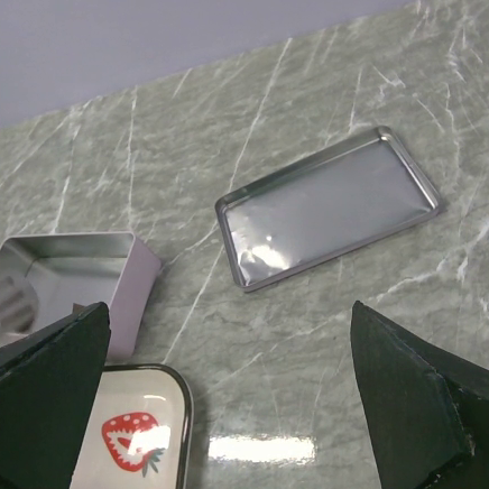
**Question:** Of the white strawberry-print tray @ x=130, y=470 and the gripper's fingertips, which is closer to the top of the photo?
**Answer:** The gripper's fingertips.

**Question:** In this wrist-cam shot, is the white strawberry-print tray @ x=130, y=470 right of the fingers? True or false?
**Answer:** false

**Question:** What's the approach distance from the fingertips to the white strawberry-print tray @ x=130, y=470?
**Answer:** Approximately 0.013m.

